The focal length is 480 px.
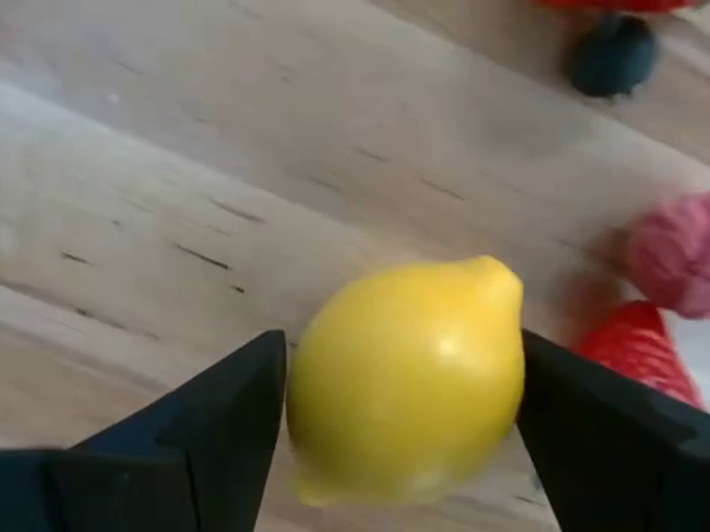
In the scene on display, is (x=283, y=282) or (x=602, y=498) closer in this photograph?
(x=602, y=498)

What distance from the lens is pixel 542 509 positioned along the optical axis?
0.444ft

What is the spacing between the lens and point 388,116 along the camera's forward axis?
4.11 inches

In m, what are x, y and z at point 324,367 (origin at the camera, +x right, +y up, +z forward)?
(-0.005, -0.017, 0.081)

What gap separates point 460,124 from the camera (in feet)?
0.34

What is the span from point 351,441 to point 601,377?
0.04 metres

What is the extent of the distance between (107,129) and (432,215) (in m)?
0.07

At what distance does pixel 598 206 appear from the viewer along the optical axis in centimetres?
11.0

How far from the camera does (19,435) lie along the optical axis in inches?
5.03

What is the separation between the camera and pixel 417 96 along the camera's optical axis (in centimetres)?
10.3

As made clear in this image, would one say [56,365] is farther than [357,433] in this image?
Yes

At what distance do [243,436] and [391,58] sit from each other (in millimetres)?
79

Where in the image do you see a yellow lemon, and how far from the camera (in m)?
(407, 376), 0.077 m

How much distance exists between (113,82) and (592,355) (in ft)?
0.40

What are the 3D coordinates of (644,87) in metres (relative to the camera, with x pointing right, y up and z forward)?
(0.062, 0.038, 0.103)

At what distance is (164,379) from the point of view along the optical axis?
123mm

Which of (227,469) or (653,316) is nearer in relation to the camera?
(227,469)

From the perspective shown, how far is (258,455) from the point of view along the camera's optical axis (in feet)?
0.28
